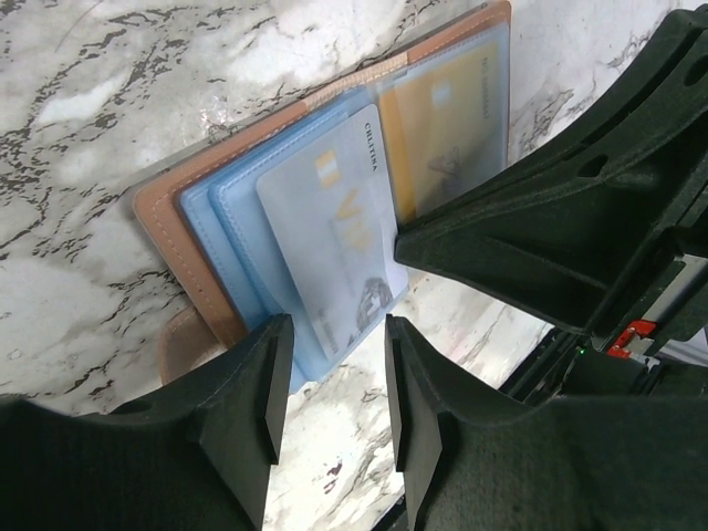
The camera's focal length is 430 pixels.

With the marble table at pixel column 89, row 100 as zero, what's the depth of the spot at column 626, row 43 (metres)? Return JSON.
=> {"estimate_m": 0.166}
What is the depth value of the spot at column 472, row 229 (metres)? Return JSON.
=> {"estimate_m": 0.164}
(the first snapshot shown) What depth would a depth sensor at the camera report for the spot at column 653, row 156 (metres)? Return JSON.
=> {"estimate_m": 0.126}
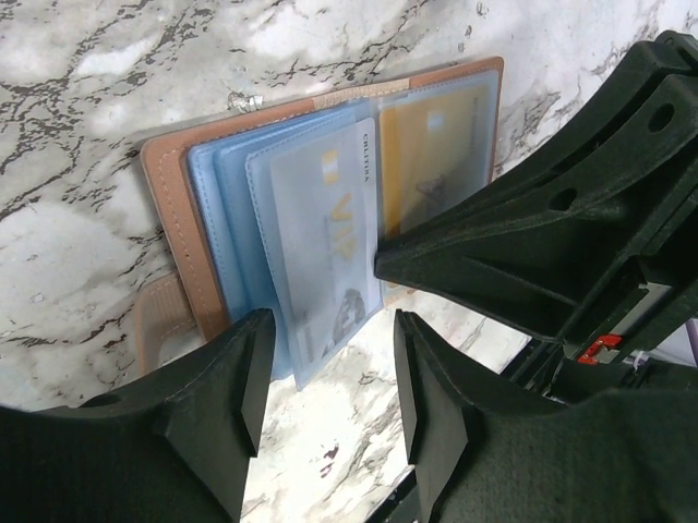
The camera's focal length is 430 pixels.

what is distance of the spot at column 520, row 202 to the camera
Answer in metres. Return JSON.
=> {"estimate_m": 0.150}
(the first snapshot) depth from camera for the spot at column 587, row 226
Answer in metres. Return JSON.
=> {"estimate_m": 0.151}
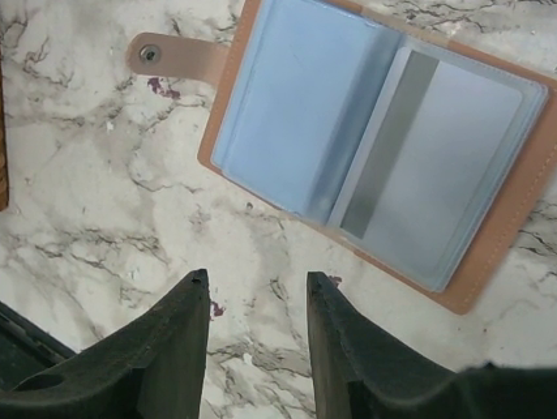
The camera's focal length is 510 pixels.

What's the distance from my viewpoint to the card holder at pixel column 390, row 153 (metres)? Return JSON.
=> {"estimate_m": 0.223}
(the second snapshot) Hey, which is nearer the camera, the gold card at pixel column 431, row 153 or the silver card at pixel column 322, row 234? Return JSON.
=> {"estimate": "silver card"}
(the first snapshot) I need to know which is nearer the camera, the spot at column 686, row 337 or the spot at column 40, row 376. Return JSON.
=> {"estimate": "spot at column 40, row 376"}
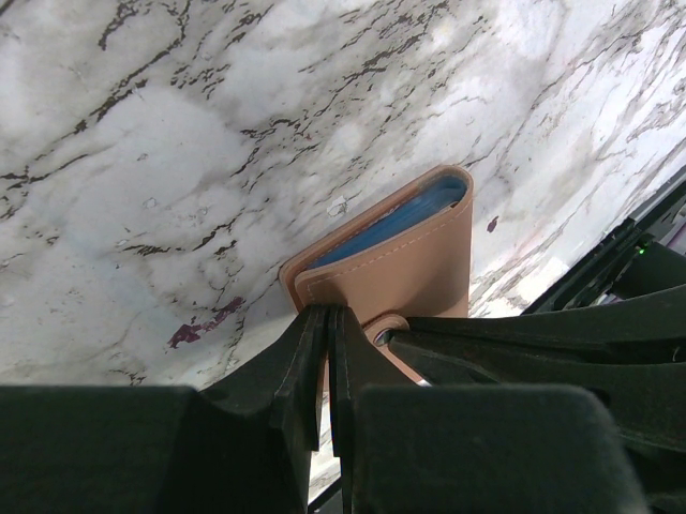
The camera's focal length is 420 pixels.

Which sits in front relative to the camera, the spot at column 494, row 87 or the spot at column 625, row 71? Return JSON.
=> {"estimate": "spot at column 494, row 87"}
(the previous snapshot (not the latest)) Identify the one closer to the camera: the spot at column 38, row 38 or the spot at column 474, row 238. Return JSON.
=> {"estimate": "spot at column 474, row 238"}
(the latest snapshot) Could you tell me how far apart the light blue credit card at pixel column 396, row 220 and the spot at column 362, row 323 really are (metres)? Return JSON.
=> {"estimate_m": 0.043}
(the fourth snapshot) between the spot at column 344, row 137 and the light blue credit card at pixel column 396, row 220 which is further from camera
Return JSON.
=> {"estimate": "light blue credit card at pixel column 396, row 220"}
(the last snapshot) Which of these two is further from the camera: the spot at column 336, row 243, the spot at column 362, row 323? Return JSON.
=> {"estimate": "spot at column 336, row 243"}
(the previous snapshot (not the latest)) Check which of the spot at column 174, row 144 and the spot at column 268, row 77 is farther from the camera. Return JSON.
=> {"estimate": "spot at column 174, row 144"}
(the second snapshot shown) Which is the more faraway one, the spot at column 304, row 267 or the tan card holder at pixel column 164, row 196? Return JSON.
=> {"estimate": "spot at column 304, row 267"}
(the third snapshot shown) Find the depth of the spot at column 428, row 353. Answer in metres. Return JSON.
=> {"estimate_m": 0.241}
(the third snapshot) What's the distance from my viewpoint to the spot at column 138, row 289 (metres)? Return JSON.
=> {"estimate_m": 0.332}
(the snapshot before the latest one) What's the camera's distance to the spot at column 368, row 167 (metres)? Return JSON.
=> {"estimate_m": 0.229}
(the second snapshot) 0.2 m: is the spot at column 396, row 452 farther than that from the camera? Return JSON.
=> {"estimate": true}
